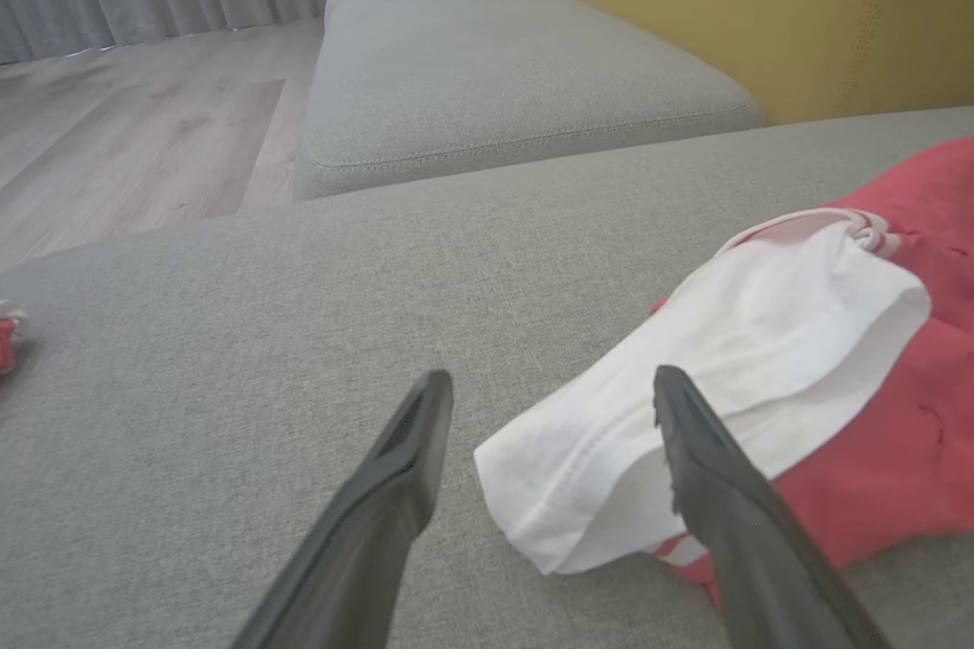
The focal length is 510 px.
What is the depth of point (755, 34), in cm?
65.4
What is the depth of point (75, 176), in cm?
137.7
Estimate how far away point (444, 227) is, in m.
0.306
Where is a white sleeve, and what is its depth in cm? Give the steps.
Pixel: (748, 358)
Endpoints: (520, 552), (881, 257)
Apparent span = sqrt((881 - 520)**2 + (552 - 257)**2) = 466 px
Physical span ~ 12.5 cm
Distance from the camera = focal length * physical span / apparent span = 510 * 12.5 / 466 = 13.7 cm
